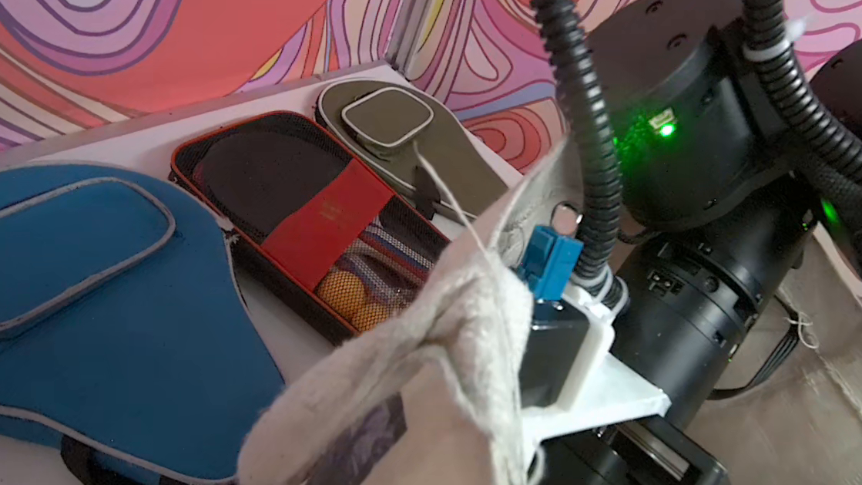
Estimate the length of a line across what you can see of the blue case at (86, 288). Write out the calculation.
Real span: about 19.9 cm
Edge pixels: (7, 434), (147, 177)
Apparent span = sqrt((147 - 7)^2 + (434 - 177)^2) = 293 px
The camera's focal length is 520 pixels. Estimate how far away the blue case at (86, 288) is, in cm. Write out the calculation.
Distance = focal length * real span / apparent span = 520 * 19.9 / 293 = 35.3 cm
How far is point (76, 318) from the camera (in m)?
0.341
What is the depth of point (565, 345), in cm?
13.2
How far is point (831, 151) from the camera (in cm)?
15.3
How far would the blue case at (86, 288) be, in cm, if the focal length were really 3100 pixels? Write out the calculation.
Distance = focal length * real span / apparent span = 3100 * 19.9 / 293 = 210.5 cm
